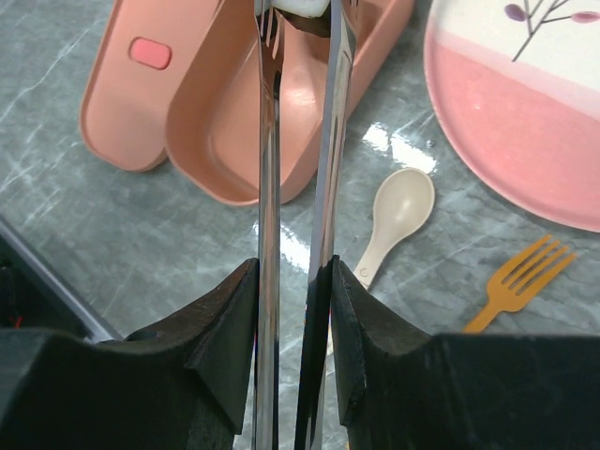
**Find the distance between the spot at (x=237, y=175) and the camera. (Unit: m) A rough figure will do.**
0.26 m

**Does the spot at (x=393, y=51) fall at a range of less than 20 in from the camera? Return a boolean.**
true

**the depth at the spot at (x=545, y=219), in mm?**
205 mm

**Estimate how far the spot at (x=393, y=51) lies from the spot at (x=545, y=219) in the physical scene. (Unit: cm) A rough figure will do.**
14 cm

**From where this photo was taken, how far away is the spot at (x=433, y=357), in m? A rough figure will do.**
0.04 m

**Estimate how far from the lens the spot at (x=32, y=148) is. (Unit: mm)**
350 mm

